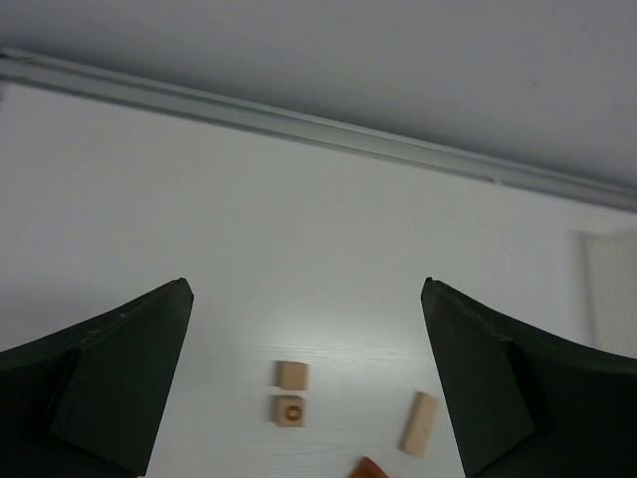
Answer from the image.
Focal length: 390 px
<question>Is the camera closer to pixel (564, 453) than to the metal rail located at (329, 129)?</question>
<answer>yep</answer>
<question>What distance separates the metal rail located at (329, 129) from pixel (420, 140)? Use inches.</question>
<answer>around 6 in</answer>
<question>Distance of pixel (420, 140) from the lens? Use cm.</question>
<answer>around 61 cm</answer>
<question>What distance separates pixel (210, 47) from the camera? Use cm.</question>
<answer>around 48 cm</answer>
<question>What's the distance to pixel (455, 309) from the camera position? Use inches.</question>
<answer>around 4 in</answer>
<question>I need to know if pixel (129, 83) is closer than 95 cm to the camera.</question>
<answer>yep</answer>
